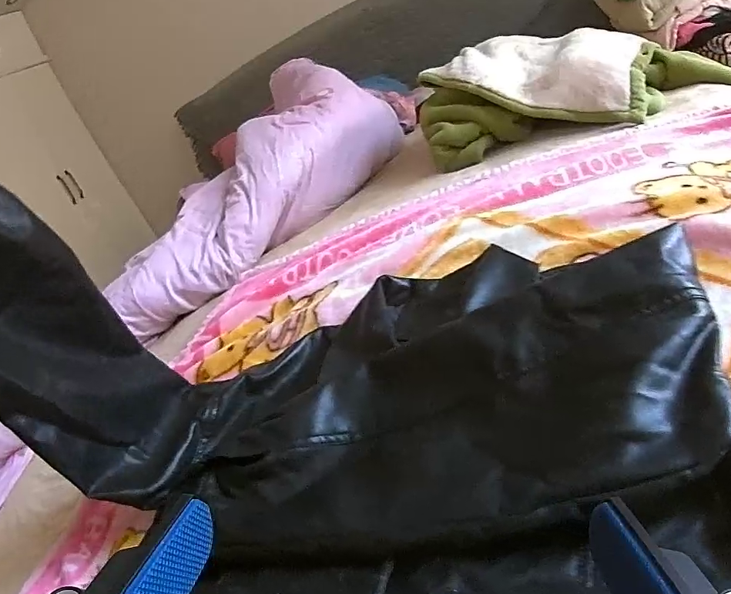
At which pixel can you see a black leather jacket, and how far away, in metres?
[481, 390], 0.301 metres

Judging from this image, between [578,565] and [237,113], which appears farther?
[237,113]

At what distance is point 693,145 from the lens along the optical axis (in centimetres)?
52.5

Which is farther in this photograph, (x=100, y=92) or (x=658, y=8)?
(x=100, y=92)

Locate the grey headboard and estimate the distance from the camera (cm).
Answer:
(404, 20), 183.2 cm

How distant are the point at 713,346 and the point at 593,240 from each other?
227 mm

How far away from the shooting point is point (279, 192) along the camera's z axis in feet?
3.425

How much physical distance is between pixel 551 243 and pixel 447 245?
0.146 metres

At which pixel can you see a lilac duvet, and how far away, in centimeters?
(281, 174), 104.1 centimeters

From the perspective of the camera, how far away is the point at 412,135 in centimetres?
154.4

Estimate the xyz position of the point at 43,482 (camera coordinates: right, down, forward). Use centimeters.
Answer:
(-63.4, 32.4, 70.8)

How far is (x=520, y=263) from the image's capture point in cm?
41.0

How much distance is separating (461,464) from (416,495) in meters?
0.034

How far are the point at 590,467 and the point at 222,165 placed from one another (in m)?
2.463

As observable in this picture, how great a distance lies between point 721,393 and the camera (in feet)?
0.630

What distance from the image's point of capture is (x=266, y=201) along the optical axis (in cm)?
103.3

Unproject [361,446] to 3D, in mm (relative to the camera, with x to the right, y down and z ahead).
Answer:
(-3, 108, 332)

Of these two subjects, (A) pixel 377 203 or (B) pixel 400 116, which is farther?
(B) pixel 400 116

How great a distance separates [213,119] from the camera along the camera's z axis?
7.474ft

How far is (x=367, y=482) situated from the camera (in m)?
0.299
